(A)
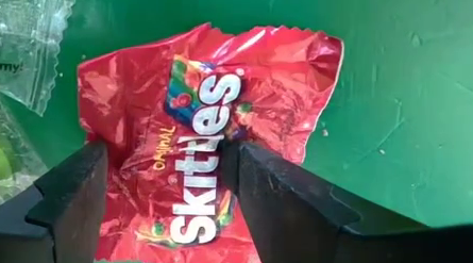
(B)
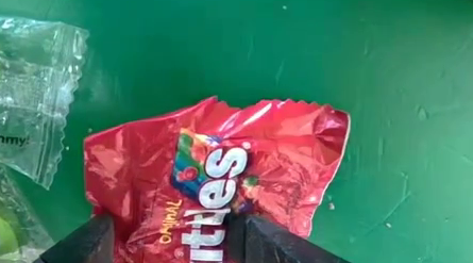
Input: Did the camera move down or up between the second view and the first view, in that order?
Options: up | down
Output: down
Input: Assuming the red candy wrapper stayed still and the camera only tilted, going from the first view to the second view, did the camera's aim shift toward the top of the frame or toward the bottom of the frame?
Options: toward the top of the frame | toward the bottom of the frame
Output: toward the top of the frame
